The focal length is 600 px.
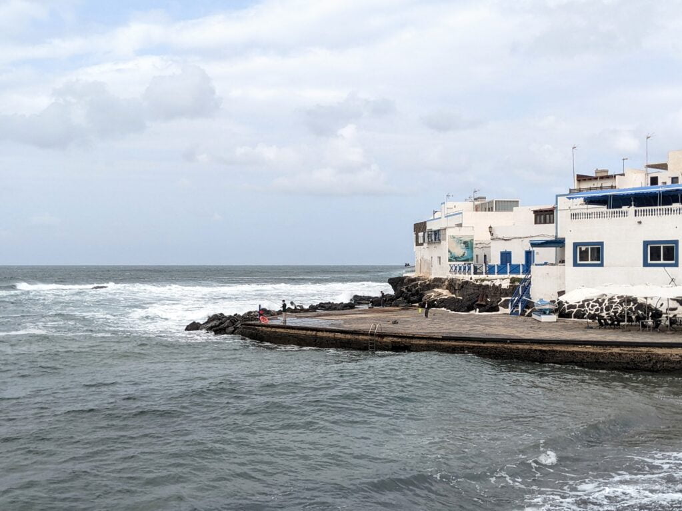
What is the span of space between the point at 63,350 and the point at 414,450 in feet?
69.8

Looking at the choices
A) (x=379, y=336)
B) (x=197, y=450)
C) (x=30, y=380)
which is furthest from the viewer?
(x=379, y=336)

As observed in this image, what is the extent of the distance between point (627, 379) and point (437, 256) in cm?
2993

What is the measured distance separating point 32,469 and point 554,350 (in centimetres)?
1742

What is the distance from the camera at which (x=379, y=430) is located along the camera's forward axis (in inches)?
576

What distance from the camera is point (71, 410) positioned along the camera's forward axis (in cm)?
1730

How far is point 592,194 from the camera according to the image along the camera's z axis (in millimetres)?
30181

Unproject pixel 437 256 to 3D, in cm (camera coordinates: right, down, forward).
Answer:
(787, 11, 4959)

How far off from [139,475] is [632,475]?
9516mm

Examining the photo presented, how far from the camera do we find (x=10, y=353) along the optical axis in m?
28.0

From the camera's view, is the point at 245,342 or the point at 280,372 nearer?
the point at 280,372

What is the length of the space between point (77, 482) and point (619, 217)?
25.0 meters

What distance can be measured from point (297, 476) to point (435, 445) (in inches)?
132

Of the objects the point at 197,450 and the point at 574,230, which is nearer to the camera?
the point at 197,450

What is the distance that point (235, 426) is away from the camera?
15.2 meters

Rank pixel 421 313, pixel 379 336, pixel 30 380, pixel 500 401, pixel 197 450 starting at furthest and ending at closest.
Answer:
1. pixel 421 313
2. pixel 379 336
3. pixel 30 380
4. pixel 500 401
5. pixel 197 450

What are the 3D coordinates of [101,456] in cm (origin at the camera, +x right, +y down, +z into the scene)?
(-524, 438, 1320)

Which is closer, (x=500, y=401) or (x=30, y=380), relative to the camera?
(x=500, y=401)

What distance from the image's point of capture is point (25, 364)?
2515cm

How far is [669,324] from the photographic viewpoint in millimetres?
24071

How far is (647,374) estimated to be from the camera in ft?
67.6

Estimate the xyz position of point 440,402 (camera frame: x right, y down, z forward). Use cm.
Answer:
(280, 416, 1708)

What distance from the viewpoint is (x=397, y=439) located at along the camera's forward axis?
13882 millimetres
